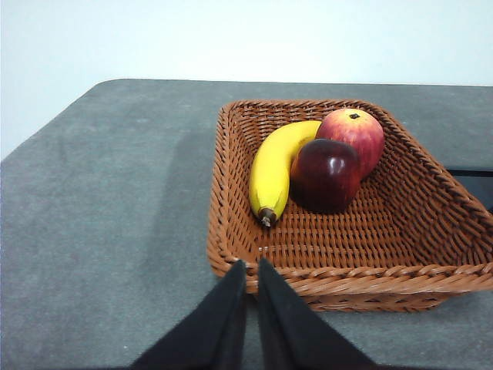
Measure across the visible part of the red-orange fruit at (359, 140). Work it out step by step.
True span ≈ 6.7 cm
Edge pixels: (330, 113), (379, 159)
Span in the image = √((379 − 330)² + (159 − 113)²) = 67 px
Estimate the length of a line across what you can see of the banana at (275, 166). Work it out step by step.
True span ≈ 3.9 cm
Edge pixels: (254, 157), (289, 172)
Span in the image = √((289 − 254)² + (172 − 157)²) = 38 px
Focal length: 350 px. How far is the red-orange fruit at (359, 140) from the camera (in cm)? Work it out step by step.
Distance = focal length × true span ÷ span in the image = 350 × 6.7 ÷ 67 = 35.0 cm
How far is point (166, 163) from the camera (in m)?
0.423
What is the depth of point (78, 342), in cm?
22.4
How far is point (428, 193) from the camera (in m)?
0.293
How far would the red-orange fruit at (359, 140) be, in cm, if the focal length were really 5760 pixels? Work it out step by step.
Distance = focal length × true span ÷ span in the image = 5760 × 6.7 ÷ 67 = 576.0 cm
